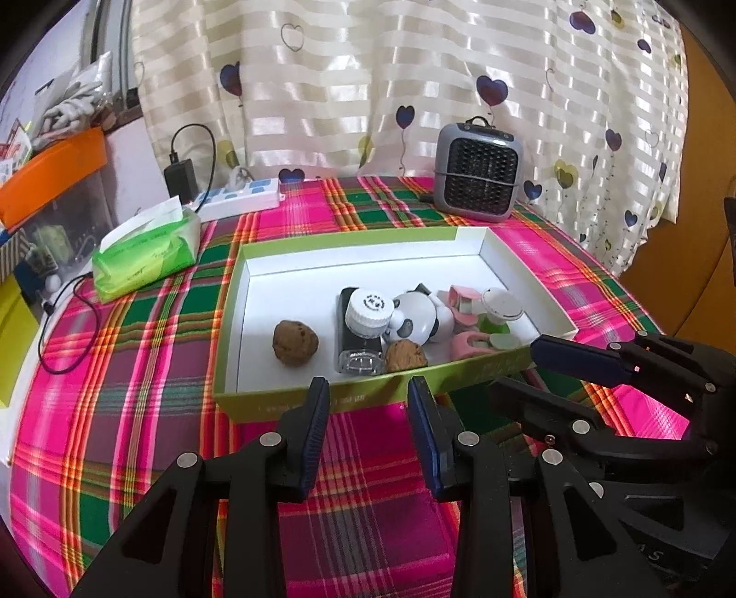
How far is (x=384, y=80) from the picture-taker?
33.8cm

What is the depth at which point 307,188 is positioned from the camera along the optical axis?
43.0 cm

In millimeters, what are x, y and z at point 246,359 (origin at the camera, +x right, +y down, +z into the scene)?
(-84, 32, 181)

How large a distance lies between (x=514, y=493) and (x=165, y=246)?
1.077 feet

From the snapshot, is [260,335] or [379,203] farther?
[379,203]

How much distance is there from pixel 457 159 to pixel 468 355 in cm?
26.6

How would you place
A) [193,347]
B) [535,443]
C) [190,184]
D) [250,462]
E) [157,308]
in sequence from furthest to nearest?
[190,184] → [157,308] → [193,347] → [535,443] → [250,462]

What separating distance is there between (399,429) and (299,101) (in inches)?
17.92

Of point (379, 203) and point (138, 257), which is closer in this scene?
point (138, 257)

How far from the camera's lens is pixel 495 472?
0.201 feet

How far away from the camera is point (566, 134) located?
1.414ft

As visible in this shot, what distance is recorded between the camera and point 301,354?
16.6 cm

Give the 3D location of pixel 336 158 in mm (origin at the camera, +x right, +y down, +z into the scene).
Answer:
(-55, -270, 443)

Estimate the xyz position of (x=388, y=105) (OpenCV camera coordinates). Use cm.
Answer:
(3.3, -33.6, 36.8)

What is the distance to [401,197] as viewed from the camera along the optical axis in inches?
16.23

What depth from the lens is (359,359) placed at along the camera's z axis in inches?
6.56

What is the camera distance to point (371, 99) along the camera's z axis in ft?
1.215

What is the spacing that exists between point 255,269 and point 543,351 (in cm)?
23.3

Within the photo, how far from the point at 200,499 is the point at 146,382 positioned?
16.3 cm

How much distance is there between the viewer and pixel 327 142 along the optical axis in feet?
1.360

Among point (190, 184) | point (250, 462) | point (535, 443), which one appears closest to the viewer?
point (250, 462)

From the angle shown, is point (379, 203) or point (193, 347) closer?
point (193, 347)

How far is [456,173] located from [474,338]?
0.247 metres
